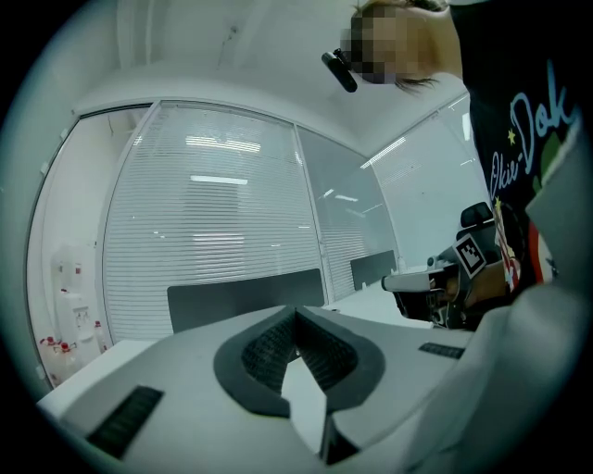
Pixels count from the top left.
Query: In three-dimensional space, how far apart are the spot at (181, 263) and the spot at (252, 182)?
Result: roughly 0.591 meters
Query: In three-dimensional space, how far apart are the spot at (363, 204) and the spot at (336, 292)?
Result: roughly 0.938 meters
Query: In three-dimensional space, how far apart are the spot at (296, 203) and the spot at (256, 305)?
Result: roughly 0.668 meters
